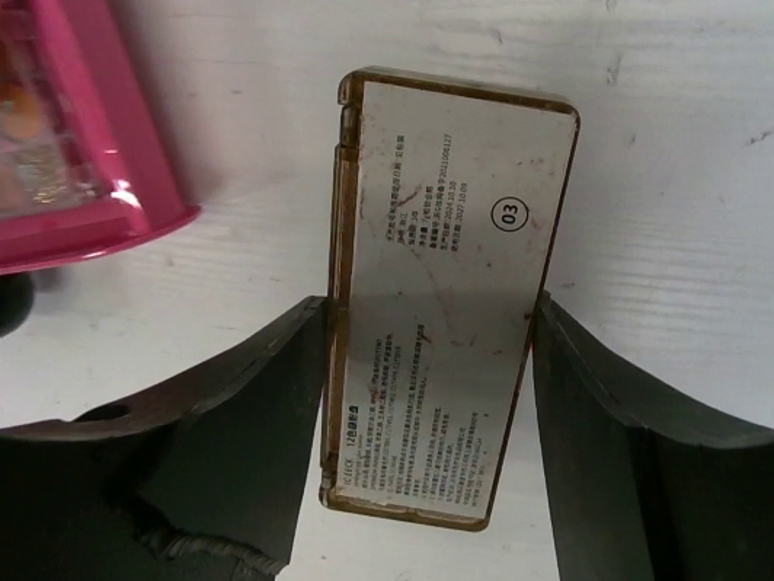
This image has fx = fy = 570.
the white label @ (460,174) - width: 4 centimetres
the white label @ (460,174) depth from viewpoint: 12 centimetres
